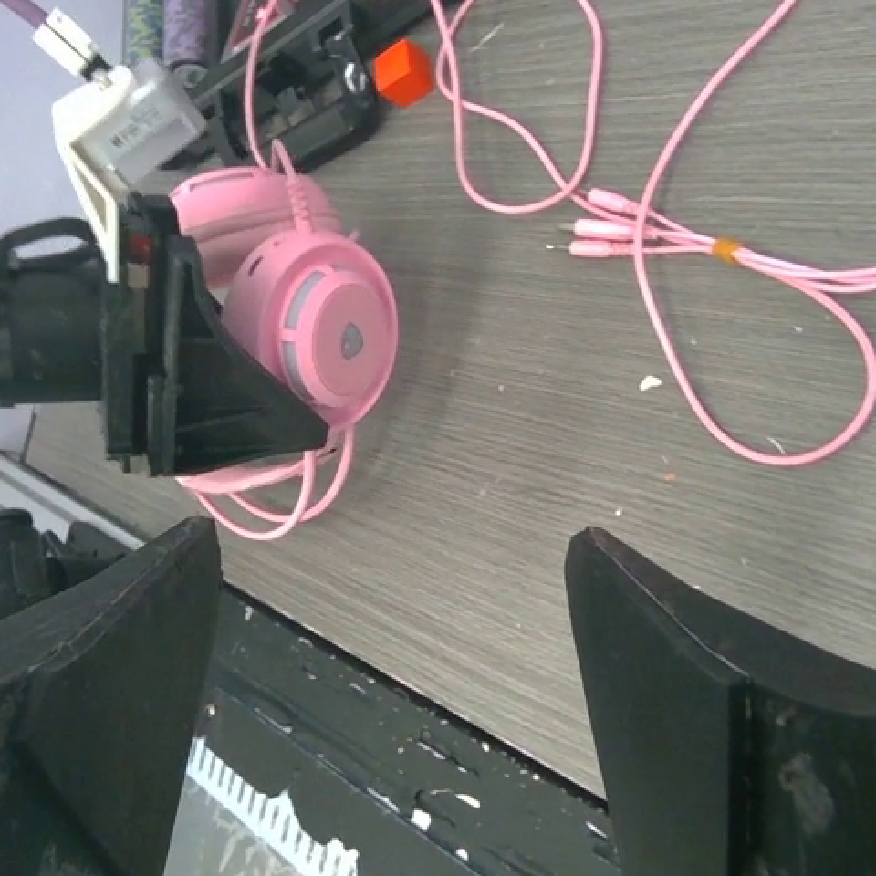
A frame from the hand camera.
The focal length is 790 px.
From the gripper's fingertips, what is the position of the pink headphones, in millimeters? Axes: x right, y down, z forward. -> (-40, -76, 207)
